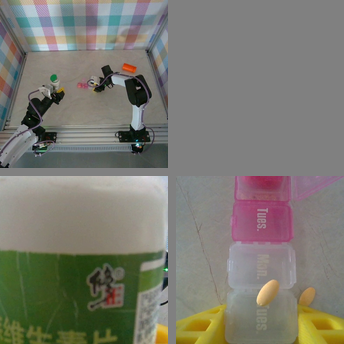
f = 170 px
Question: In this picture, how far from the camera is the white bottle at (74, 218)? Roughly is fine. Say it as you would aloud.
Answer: Four centimetres

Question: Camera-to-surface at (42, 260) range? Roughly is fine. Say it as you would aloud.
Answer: Four centimetres

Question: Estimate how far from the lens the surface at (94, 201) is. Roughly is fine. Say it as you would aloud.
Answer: Four centimetres

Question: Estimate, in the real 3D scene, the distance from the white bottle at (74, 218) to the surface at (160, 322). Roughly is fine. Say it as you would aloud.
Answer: Fifty-one centimetres

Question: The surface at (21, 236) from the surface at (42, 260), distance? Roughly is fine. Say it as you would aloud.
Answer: One centimetre

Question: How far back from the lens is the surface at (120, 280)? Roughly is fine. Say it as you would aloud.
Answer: Five centimetres

